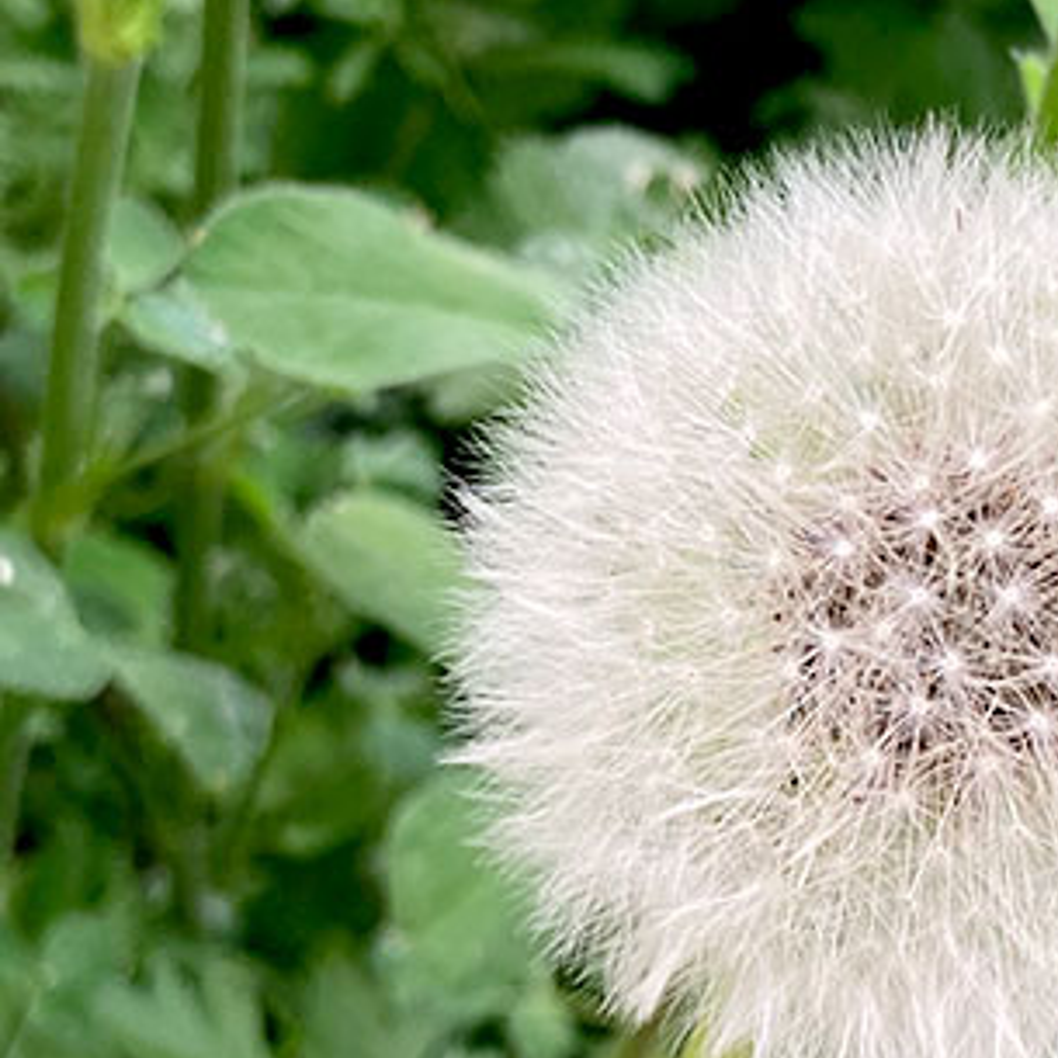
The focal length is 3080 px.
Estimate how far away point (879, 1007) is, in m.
0.149
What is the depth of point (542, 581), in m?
0.157
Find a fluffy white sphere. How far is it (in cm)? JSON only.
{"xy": [959, 640], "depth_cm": 15.2}
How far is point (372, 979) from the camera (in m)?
0.241
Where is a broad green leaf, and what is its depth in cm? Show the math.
Location: (359, 289)
Edges: (189, 258), (549, 324)
Apparent size = √((549 − 189)² + (324 − 258)²) = 366 px
Physical size ≈ 2.2 cm
Distance = focal length × physical size / apparent size = 3080 × 2.2 / 366 = 18.5 cm
